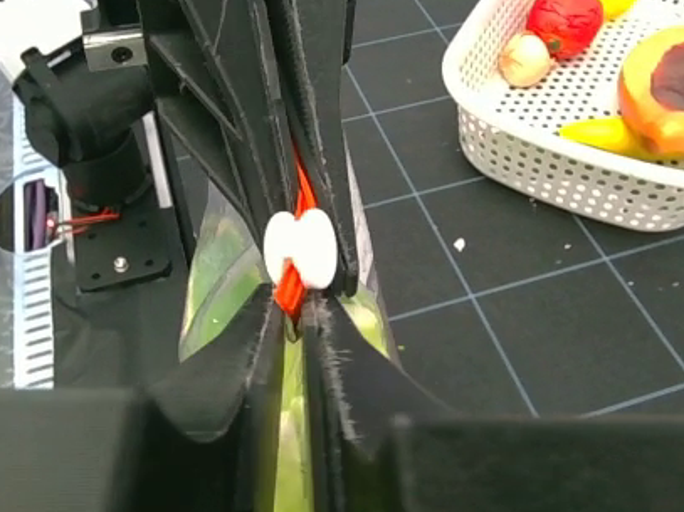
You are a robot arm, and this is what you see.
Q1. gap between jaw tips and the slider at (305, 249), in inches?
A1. ~0.6 in.

